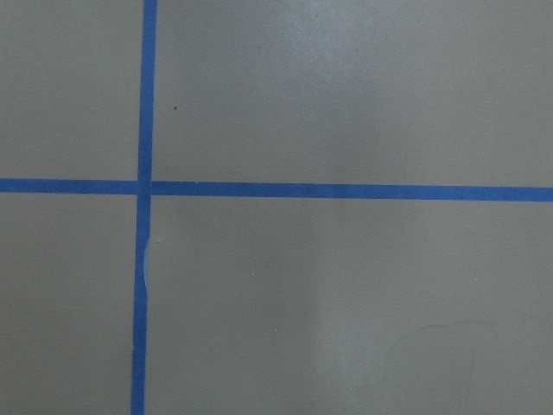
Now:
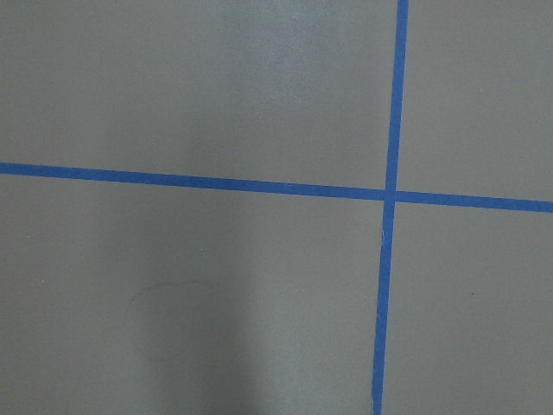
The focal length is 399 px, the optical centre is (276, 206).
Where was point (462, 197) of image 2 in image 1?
out of view
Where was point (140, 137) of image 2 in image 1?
[383, 140]
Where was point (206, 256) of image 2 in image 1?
[478, 287]
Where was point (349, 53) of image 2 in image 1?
out of view
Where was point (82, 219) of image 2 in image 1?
[317, 248]
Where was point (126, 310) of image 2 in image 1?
[380, 361]
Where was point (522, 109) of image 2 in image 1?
out of view
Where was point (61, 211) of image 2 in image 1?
[290, 239]
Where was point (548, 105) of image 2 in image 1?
out of view
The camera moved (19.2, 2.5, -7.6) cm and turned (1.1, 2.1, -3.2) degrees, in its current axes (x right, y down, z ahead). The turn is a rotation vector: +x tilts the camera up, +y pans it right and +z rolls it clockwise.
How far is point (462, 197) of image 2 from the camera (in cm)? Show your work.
Match in image 1: out of view, so can't triangulate
Estimated depth ≈ 36.3 cm
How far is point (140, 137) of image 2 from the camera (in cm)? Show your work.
Match in image 1: (383, 140)
Lens distortion: small
With the camera's turn undone = (383, 140) rotated by (-1.1, -2.1, 3.2) degrees = (370, 154)
Disparity in x = 370 - 140 = 230 px
Pixels from centre = 370 - 276 = 94 px
Depth = (focal length * move right - pixels from centre * move ahead) / disparity = (399 * 19.2 - 94 * (-7.6)) / 230 = (7660.8 - (-714.4)) / 230 = 8375.2 / 230 = 36.4 cm
